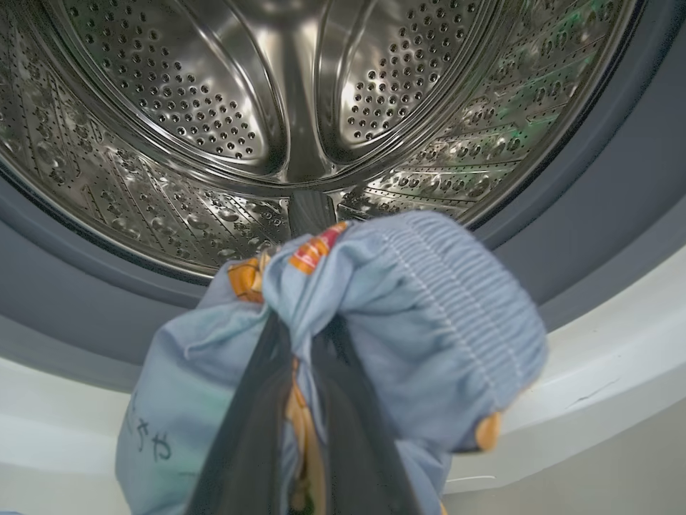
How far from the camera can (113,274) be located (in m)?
0.188

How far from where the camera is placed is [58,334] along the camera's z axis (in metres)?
0.147

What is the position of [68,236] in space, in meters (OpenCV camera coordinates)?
(-0.143, -0.011, 0.172)

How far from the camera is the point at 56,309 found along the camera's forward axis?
0.152 meters

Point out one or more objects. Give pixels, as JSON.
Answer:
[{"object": "drum", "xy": [199, 94]}, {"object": "blue garment", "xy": [428, 300]}]

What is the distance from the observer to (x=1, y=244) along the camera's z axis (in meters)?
0.138

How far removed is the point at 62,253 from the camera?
0.547ft

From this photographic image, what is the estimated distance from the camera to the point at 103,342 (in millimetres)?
165

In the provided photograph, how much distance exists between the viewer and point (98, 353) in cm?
16.0

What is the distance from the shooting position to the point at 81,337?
0.156 meters
